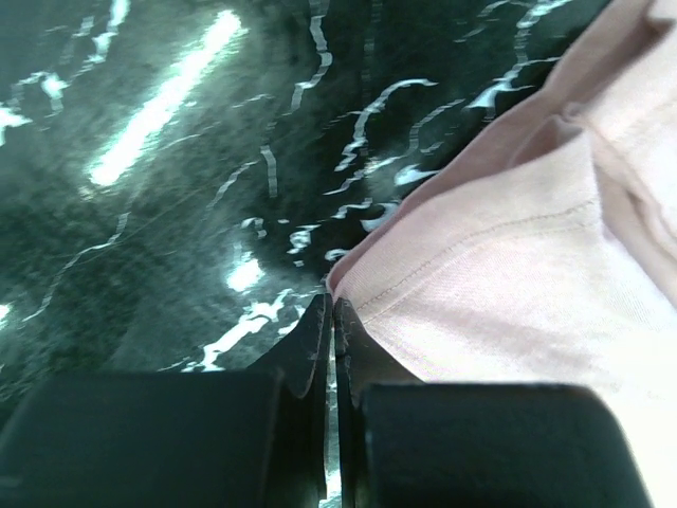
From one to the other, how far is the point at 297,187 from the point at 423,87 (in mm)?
52

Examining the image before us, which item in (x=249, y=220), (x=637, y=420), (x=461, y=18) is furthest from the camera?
(x=637, y=420)

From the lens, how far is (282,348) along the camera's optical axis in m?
0.096

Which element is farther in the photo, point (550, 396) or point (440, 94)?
point (440, 94)

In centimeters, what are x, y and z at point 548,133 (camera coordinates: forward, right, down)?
(12.9, 6.5, -3.9)

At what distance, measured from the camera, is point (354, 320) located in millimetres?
120

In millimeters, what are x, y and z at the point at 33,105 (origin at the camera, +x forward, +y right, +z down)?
(124, -93, -46)

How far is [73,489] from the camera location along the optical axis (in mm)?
29

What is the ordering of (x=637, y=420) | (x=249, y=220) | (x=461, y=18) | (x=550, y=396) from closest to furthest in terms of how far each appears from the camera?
(x=550, y=396) < (x=461, y=18) < (x=249, y=220) < (x=637, y=420)

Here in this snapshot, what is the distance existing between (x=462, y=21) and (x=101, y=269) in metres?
0.148

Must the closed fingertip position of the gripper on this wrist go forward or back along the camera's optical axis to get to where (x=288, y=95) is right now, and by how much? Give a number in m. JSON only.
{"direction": "back", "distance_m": 0.021}

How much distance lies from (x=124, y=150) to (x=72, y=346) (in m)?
0.086

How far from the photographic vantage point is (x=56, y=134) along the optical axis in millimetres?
128

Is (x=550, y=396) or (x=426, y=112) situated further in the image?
(x=426, y=112)

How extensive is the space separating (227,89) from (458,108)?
0.242 ft

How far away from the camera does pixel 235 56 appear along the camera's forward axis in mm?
122

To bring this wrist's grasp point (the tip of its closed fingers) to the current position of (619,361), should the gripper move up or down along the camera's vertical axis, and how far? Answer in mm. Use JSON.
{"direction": "down", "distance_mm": 25}

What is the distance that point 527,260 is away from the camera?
14.6 cm

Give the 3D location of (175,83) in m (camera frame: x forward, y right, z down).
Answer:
(0.124, -0.050, -0.053)

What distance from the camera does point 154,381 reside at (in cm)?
3.4

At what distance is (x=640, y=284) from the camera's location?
0.150 m

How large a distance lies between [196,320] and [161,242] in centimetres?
3.5

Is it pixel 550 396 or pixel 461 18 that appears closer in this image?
pixel 550 396

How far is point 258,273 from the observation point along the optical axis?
15.6 centimetres

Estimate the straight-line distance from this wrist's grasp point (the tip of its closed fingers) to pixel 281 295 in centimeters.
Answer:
2.4

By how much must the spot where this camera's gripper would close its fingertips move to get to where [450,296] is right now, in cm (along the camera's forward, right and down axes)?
(0.2, 4.2, -0.5)
